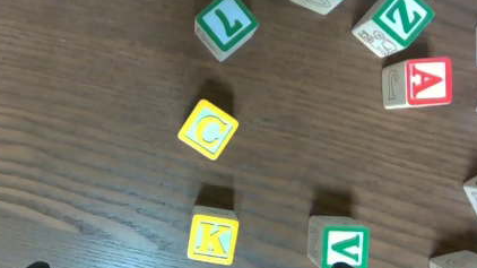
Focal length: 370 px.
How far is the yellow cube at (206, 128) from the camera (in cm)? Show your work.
Physical size: about 3.0 cm
Edge pixels: (188, 116), (228, 143)
Size in pixels = sqrt((228 - 188)^2 + (143 - 116)^2) = 48 px
Depth = focal length * physical size / size in pixels = 370 * 3.0 / 48 = 23.1 cm
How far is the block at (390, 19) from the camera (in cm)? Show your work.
Physical size: about 3.3 cm
Edge pixels: (375, 4), (412, 41)
Size in pixels = sqrt((412 - 375)^2 + (41 - 4)^2) = 52 px
Depth = focal length * physical size / size in pixels = 370 * 3.3 / 52 = 23.5 cm
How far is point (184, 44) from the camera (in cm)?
26.3
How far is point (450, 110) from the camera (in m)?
0.262
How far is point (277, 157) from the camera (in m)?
0.266
